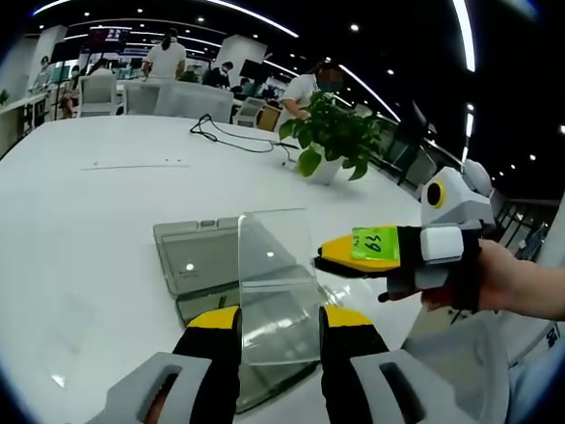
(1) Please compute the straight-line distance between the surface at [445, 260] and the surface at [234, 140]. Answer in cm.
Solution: Approximately 82.7 centimetres
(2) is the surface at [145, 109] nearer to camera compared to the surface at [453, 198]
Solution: No
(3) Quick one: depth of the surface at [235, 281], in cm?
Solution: Approximately 19.9 centimetres
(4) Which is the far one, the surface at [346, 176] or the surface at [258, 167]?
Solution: The surface at [346, 176]
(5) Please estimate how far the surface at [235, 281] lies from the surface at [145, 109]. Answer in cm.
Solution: Approximately 173.8 centimetres
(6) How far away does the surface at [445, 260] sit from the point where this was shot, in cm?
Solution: Approximately 9.7 centimetres
